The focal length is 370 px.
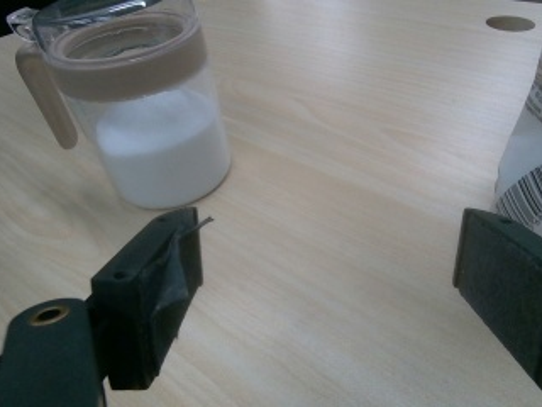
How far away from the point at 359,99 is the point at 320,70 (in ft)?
0.216

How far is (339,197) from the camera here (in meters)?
0.222

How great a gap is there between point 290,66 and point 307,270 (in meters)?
0.237

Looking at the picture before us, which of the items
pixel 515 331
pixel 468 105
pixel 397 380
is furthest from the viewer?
pixel 468 105

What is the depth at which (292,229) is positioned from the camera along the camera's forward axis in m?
0.208

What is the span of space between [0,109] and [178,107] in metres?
0.265

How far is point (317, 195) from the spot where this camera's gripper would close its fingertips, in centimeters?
11.4

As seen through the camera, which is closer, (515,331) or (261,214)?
(515,331)

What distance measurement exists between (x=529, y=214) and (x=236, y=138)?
196 millimetres

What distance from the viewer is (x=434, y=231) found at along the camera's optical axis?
0.195m

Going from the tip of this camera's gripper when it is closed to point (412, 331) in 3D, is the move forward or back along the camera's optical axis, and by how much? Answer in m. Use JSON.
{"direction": "forward", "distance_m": 0.046}

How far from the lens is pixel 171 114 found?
192 mm

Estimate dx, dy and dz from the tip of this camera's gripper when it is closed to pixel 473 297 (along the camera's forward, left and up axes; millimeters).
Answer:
(-24, -34, -17)

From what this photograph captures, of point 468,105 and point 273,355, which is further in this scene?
point 468,105

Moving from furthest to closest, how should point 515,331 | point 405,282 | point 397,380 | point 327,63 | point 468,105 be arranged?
point 327,63 → point 468,105 → point 405,282 → point 397,380 → point 515,331

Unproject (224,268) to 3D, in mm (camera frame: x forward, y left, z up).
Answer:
(195, 24, -34)

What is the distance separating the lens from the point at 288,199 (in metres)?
0.226

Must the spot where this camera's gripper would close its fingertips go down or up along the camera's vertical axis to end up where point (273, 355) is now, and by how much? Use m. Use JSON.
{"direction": "down", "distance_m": 0.059}

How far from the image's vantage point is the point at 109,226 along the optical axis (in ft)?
0.751

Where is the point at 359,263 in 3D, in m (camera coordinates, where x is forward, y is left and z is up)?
(0.186, -0.046, -0.031)

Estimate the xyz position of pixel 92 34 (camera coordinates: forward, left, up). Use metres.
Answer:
(0.185, 0.087, 0.083)

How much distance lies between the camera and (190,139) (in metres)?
0.207

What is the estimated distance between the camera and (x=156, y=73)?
6.87 inches

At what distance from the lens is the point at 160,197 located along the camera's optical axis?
0.224 m

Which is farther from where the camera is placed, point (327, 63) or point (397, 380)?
point (327, 63)

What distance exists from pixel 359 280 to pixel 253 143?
0.137 m
